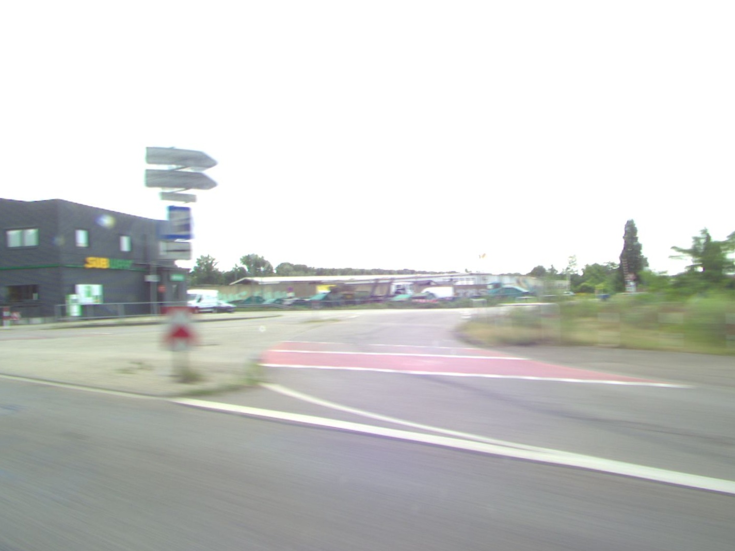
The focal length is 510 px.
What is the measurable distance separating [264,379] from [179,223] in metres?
3.05

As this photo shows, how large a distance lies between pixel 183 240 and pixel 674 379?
8890 millimetres

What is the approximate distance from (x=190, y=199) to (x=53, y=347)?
396 inches

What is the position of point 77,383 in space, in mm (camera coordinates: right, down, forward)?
(-4902, 1784, 9137)

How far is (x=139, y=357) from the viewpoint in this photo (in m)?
13.3

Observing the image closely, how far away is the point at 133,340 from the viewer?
18.3 metres

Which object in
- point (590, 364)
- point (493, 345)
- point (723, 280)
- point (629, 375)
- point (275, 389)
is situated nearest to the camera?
point (275, 389)

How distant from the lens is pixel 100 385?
889cm

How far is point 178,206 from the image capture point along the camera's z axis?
9.35m

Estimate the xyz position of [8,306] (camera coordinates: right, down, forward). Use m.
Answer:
(-20.25, 1.73, 31.02)

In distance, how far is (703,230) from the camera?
1364 inches

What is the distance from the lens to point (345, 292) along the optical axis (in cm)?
5873

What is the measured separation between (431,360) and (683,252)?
34.5 m

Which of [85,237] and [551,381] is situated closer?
[551,381]

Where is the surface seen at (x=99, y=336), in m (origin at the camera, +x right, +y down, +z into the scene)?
(-10.59, 2.35, 21.35)

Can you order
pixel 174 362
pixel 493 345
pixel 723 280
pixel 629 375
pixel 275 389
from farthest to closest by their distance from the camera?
1. pixel 723 280
2. pixel 493 345
3. pixel 174 362
4. pixel 629 375
5. pixel 275 389

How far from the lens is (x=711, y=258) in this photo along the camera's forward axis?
34.6 m

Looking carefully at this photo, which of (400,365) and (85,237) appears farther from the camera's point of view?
(85,237)

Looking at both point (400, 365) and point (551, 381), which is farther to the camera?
point (400, 365)

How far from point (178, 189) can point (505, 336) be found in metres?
8.91

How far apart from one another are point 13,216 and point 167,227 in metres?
31.9

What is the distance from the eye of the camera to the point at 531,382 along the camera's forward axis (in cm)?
826

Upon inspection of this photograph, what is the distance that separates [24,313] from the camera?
30.8 meters
